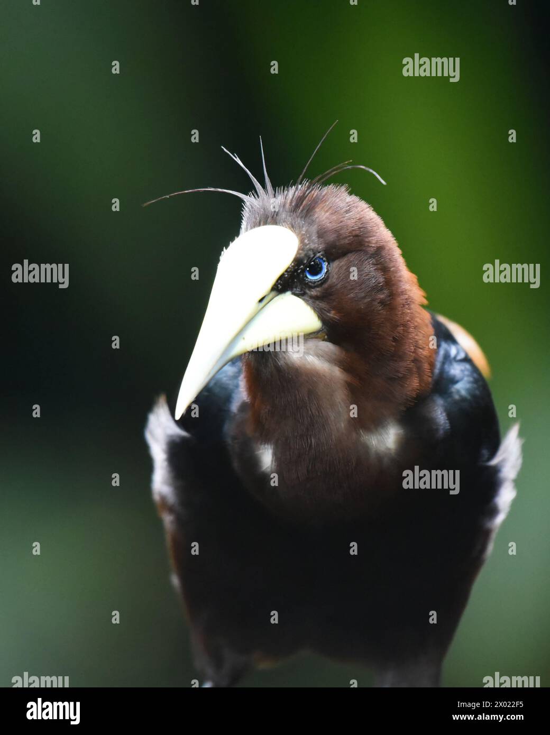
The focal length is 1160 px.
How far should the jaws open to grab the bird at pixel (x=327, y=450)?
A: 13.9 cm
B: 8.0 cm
B
